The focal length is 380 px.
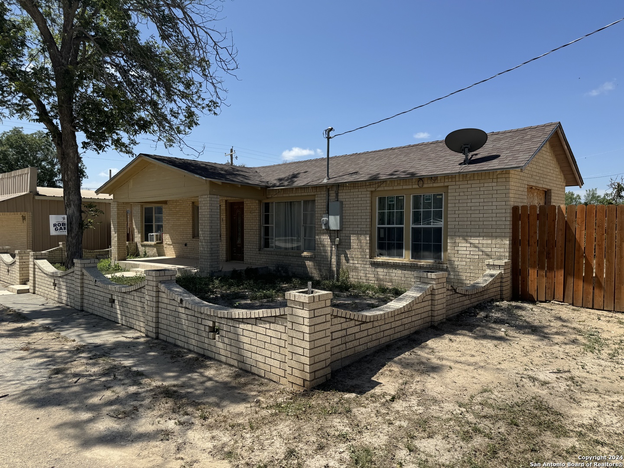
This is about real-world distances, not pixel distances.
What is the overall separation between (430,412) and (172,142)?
1173 centimetres

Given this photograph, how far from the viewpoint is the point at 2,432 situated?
3.60 metres

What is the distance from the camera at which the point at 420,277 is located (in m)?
6.64

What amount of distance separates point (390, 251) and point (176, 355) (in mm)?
6727

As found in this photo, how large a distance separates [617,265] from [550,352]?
3561 mm

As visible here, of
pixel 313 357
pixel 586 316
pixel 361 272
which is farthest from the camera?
pixel 361 272

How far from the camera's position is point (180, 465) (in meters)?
3.07

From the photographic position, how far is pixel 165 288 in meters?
6.07

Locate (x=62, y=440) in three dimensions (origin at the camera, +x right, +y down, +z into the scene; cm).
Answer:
(-225, 187, 345)

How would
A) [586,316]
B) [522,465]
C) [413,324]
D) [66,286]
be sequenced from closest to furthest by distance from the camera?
[522,465]
[413,324]
[586,316]
[66,286]

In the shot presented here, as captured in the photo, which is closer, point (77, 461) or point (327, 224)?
point (77, 461)

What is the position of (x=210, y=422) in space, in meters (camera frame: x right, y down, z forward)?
(-0.99, 1.84, 3.73)

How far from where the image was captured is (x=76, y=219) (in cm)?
1137

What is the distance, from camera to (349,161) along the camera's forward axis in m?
13.4

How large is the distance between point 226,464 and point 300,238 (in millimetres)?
9962

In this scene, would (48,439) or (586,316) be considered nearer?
(48,439)

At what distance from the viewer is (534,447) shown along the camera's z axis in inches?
126

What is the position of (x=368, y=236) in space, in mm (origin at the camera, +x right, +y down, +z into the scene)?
(1619, 81, 11016)

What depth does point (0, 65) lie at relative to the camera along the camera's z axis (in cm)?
970

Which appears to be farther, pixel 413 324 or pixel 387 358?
pixel 413 324

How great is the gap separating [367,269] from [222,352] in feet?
21.2

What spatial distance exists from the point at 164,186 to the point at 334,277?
683 cm

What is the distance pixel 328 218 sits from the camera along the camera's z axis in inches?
459
